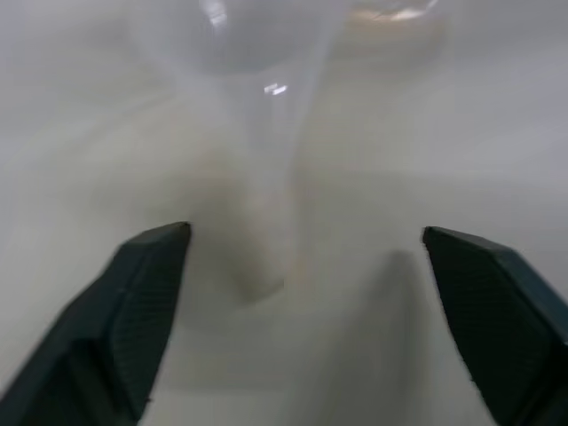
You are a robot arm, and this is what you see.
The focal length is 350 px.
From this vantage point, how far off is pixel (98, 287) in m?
about 0.063 m
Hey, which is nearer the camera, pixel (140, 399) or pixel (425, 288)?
pixel (140, 399)
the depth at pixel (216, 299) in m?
about 0.101 m
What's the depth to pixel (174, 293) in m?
about 0.083 m
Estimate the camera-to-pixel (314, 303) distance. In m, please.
about 0.102 m
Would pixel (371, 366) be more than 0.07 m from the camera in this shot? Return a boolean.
true
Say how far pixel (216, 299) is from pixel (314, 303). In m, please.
about 0.028 m
